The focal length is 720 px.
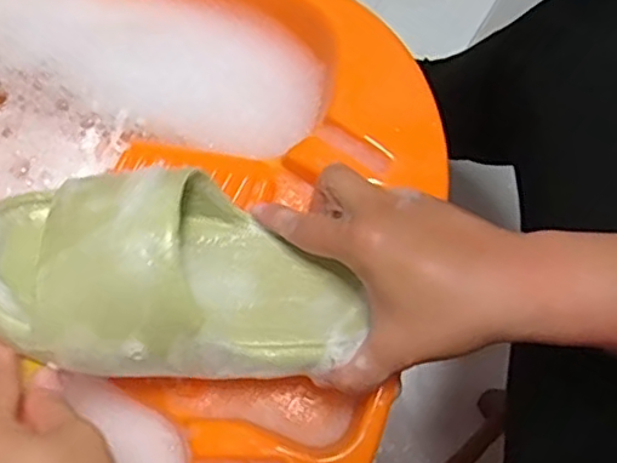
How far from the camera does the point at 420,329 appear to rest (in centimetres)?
35.2

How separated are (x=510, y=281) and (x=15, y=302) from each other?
9.89 inches

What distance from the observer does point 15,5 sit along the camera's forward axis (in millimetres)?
518

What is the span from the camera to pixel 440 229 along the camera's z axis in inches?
14.32

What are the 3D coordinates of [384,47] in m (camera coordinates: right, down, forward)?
(0.048, -0.115, 0.454)

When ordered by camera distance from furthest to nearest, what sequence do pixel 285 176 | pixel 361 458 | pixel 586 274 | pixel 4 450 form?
pixel 285 176, pixel 361 458, pixel 586 274, pixel 4 450

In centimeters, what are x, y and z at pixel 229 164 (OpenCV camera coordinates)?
(-5.1, -4.4, 46.6)

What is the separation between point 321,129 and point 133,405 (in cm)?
20.3

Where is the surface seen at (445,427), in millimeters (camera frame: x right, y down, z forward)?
(153, 219, 812)

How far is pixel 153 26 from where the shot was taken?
0.501 m

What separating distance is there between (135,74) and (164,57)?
0.024m

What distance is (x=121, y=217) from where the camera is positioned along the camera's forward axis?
1.172ft

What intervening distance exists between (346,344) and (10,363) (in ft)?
0.564

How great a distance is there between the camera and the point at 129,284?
1.156ft

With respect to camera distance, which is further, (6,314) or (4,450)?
(6,314)

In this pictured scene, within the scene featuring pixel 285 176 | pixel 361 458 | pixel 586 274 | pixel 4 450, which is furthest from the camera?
pixel 285 176

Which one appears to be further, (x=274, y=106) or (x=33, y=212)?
(x=274, y=106)

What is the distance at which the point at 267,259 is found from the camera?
1.346 feet

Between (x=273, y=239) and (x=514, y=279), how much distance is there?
5.34 inches

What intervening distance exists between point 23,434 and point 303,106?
0.266 m

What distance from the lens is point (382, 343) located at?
1.174 ft

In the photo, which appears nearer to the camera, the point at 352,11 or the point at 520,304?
the point at 520,304

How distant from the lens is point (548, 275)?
1.128 feet
